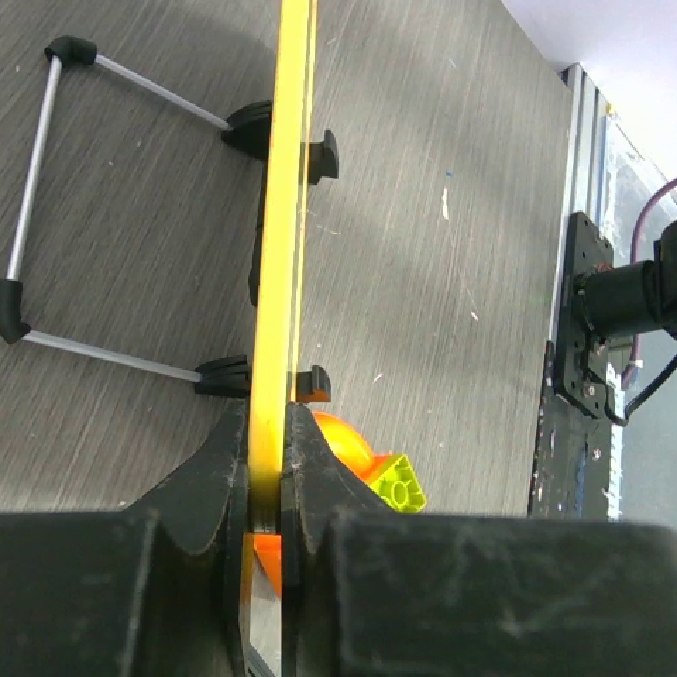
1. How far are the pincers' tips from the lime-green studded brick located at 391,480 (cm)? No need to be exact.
20
